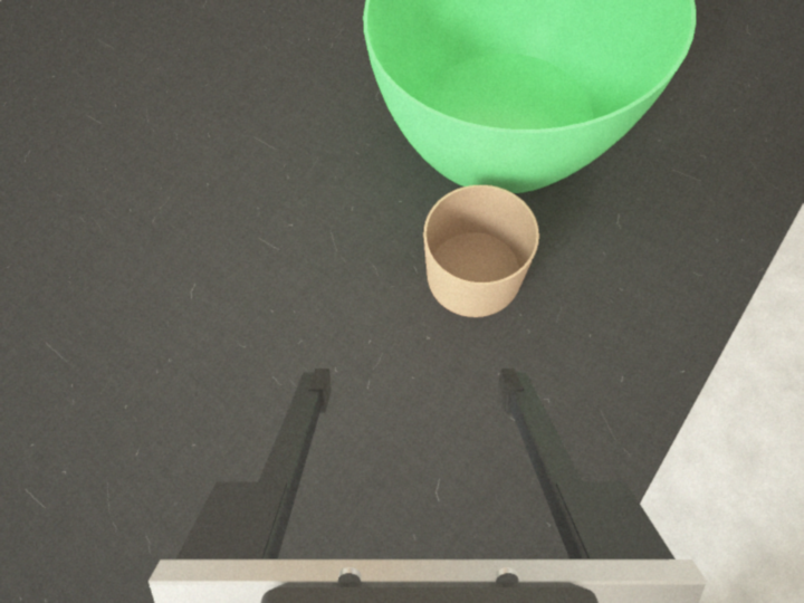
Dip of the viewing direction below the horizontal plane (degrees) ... 69°
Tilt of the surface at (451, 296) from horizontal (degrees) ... 90°
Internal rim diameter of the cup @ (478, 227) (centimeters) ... 8 centimetres
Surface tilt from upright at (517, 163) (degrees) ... 10°
